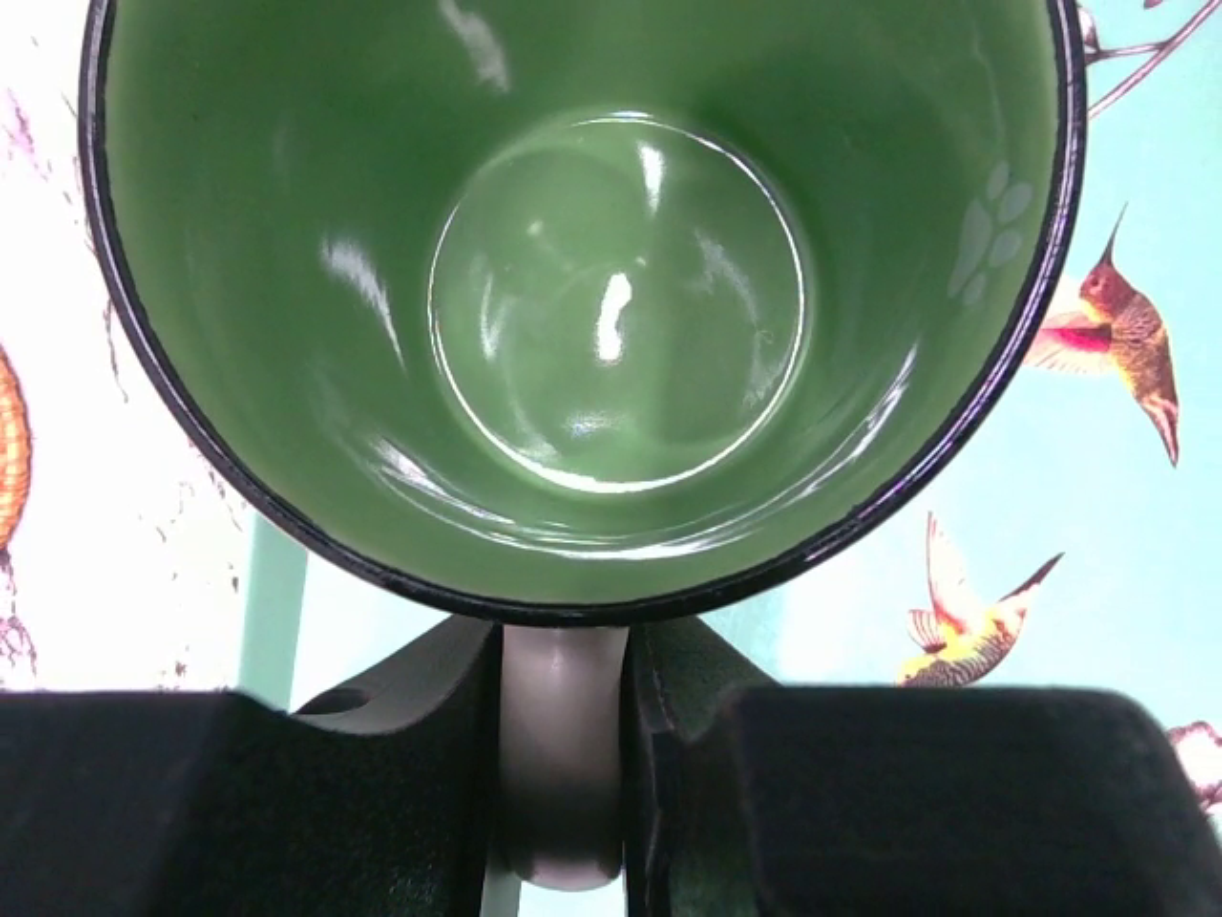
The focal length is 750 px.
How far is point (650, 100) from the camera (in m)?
0.139
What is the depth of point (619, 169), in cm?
14.9
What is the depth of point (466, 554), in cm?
9.4
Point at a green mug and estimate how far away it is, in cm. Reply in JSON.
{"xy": [579, 314], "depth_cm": 15.7}
